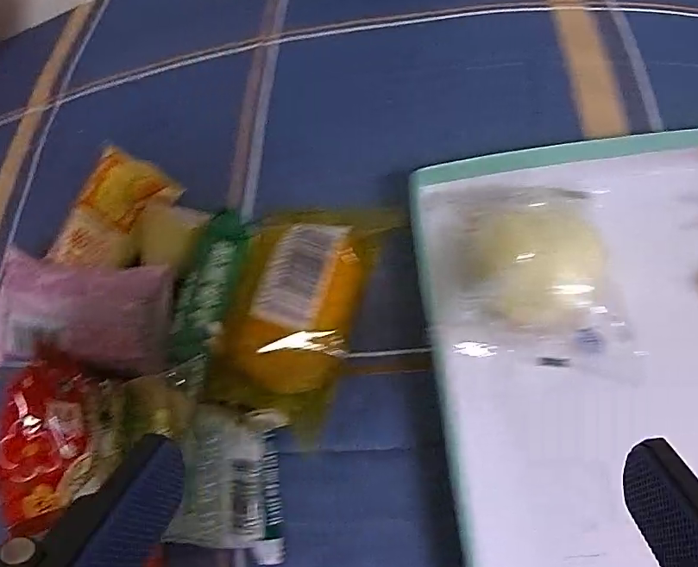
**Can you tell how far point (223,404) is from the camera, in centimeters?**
23.4cm.

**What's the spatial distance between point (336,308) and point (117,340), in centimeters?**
11.2cm.

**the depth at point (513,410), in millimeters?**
220mm.

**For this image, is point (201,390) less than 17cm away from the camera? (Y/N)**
N.

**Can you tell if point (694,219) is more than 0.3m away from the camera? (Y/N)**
N.

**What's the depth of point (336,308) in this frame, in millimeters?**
223mm.

